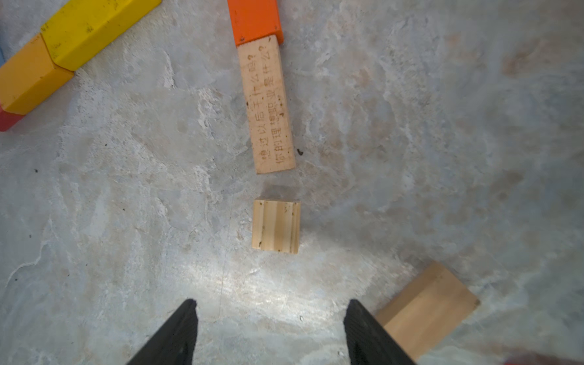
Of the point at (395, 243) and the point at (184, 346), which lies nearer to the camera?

point at (184, 346)

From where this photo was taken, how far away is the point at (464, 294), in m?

0.131

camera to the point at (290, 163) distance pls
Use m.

0.135

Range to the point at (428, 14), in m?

0.139

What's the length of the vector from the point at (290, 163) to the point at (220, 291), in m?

0.103

